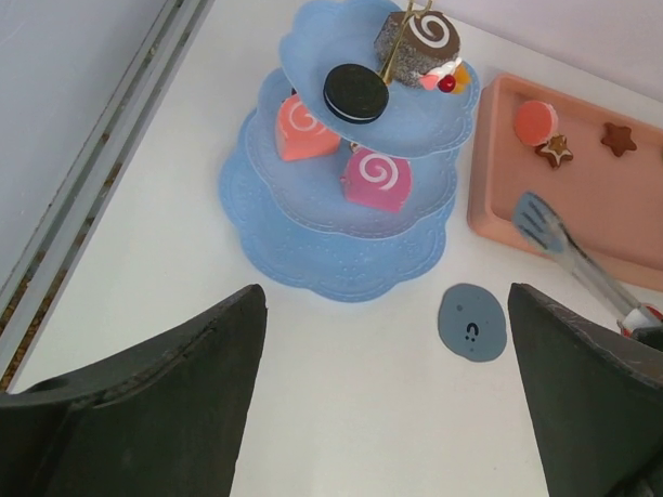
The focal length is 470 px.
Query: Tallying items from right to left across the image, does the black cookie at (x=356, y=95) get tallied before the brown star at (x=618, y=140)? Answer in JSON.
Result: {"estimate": "no"}
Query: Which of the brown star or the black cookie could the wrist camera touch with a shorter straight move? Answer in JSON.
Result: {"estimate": "the black cookie"}
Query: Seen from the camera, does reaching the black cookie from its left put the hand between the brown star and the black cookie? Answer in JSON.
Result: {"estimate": "no"}
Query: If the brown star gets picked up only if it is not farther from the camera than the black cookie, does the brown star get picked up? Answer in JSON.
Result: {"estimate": "no"}
